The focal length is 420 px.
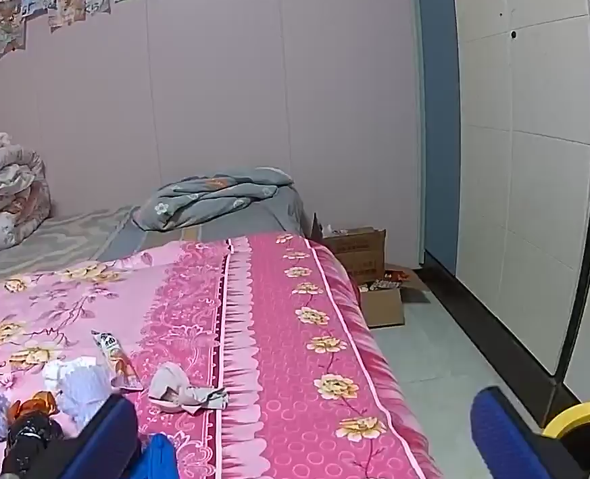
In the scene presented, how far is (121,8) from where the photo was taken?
1584 millimetres

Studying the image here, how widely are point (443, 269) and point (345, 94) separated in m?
0.90

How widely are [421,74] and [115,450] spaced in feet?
6.46

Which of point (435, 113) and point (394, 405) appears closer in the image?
point (394, 405)

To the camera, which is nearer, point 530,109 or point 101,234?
point 530,109

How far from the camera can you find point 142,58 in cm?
167.7

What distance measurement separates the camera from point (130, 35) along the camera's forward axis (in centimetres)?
163.5

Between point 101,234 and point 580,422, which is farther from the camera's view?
point 101,234

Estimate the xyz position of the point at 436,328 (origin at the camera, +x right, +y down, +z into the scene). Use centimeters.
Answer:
(59.0, 36.5, 163.8)

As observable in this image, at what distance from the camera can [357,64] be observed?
175.3 cm

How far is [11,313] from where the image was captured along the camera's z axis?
0.70m

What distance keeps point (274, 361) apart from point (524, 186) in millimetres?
957

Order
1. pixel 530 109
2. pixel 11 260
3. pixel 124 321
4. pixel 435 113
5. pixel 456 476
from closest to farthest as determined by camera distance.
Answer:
pixel 124 321, pixel 456 476, pixel 530 109, pixel 11 260, pixel 435 113

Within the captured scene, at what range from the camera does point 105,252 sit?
1.20 meters

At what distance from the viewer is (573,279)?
0.88 metres

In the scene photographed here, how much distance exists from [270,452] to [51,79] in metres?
2.00

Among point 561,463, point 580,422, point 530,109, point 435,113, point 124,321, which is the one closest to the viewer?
point 561,463

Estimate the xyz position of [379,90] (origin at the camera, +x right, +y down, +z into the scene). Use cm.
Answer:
(37.9, -68.8, 179.2)

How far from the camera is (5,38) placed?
154.2 centimetres

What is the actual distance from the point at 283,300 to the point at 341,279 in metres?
0.18

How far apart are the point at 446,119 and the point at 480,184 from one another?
37.2 centimetres

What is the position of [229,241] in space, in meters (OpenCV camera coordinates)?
(-0.171, 0.004, 1.083)

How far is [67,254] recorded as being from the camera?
1.24 meters
